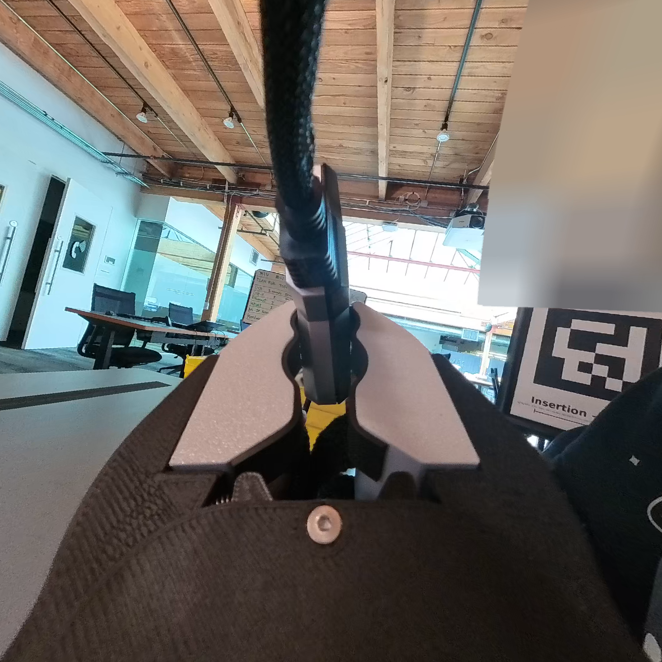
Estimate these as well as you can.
What's the 3D distance the point at (241, 152) to the point at (478, 8)?
3.38 meters.
Is the point at (478, 87) nearer than 6 meters to the camera or not? Yes or no?
Yes.
Which one is closer up, the point at (455, 104) or the point at (241, 152)?
The point at (455, 104).
Which is at a greater distance from the camera, the point at (381, 338) or the point at (263, 146)?
The point at (263, 146).
